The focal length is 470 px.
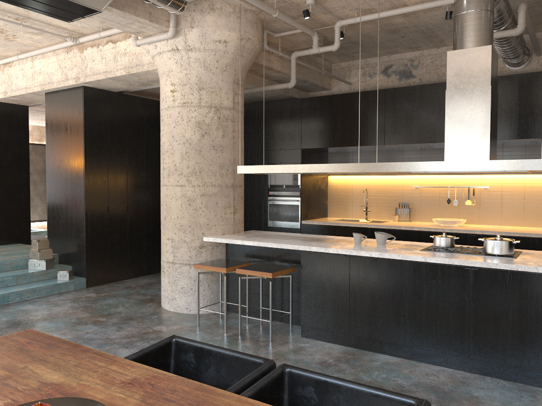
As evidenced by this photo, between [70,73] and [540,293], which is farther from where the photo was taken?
[70,73]

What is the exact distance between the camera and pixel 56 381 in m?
1.96

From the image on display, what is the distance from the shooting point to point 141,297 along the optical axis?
21.2ft

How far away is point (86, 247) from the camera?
23.1ft

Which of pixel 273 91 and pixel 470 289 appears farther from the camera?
pixel 273 91

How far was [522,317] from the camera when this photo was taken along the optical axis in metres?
3.70

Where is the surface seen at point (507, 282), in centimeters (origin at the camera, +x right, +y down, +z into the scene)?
(189, 63, 375)

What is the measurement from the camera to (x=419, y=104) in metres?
6.80

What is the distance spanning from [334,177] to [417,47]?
262 centimetres

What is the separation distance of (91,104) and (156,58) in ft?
6.12

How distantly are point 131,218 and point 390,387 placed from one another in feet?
17.5

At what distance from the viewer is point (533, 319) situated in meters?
3.66

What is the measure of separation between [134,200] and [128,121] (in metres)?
1.28

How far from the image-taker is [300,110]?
7901mm

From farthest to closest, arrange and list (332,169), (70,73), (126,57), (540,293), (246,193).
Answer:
(246,193) > (70,73) > (126,57) > (332,169) > (540,293)

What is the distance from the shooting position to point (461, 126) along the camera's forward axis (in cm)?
418

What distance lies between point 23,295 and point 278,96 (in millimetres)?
5181

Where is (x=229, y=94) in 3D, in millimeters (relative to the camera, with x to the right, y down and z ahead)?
(-509, -1325, 5745)

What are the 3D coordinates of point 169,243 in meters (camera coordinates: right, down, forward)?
(-1.26, 0.50, 5.80)

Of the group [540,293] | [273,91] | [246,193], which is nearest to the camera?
[540,293]

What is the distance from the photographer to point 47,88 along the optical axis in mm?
7201

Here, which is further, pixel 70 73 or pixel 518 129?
pixel 70 73

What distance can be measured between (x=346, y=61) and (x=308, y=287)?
16.8ft
